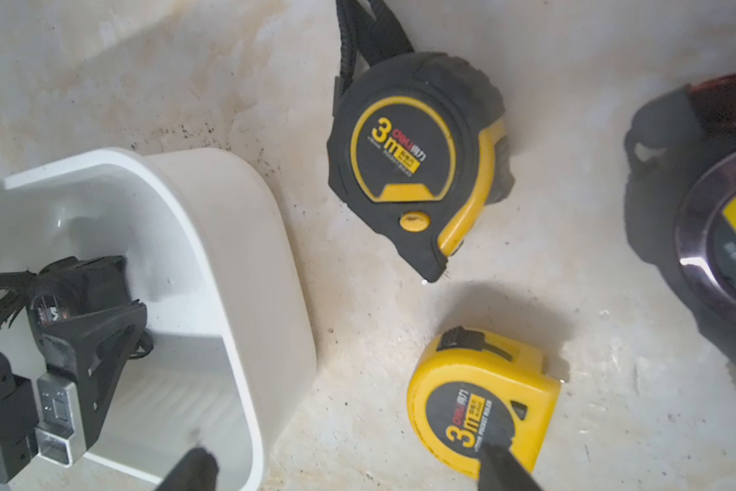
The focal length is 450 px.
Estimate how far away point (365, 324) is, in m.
0.23
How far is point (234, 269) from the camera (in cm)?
18.0
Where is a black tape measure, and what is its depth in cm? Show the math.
Pixel: (417, 143)
Edges: (332, 190), (444, 55)
Size in pixels = √((444 - 332)² + (190 - 55)²) = 175 px
Real size ≈ 6.1 cm
Distance from the camera = focal length · real size / size in pixels = 450 · 6.1 / 175 = 15.7 cm
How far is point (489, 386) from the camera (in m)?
0.17
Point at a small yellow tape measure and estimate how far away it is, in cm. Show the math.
Pixel: (483, 394)
Edges: (456, 470), (503, 337)
Size in pixels = √((503 - 456)² + (470 - 337)²) = 141 px
Real size ≈ 5.8 cm
Distance from the camera = focal length · real size / size in pixels = 450 · 5.8 / 141 = 18.5 cm
